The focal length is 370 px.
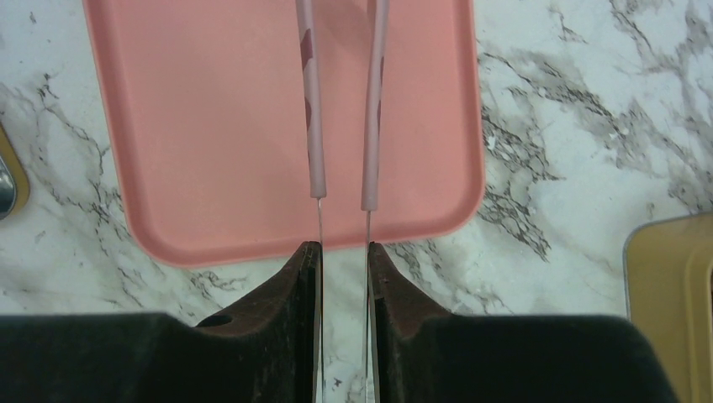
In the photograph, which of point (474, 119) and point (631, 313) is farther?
point (631, 313)

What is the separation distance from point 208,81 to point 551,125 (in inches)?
8.75

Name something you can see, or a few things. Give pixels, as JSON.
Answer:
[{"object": "pink tweezers", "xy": [313, 126]}]

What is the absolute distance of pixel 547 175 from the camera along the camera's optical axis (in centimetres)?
24.7

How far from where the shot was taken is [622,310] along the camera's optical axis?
0.867 ft

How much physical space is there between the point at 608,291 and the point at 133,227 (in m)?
0.324

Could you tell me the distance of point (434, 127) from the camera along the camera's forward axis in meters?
0.234

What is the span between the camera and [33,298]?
0.231m

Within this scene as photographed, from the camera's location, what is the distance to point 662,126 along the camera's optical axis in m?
0.249

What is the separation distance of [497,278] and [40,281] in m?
0.300

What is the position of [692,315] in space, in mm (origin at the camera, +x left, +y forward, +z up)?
(-198, 214, -66)

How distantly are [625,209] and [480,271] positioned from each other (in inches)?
4.44

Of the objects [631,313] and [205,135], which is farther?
[631,313]

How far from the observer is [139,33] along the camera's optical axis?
8.45 inches

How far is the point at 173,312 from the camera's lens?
239 millimetres

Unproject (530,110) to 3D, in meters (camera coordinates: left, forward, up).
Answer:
(-0.114, 0.241, 0.062)

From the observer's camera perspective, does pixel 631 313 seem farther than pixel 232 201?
Yes

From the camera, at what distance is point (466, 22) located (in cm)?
22.2
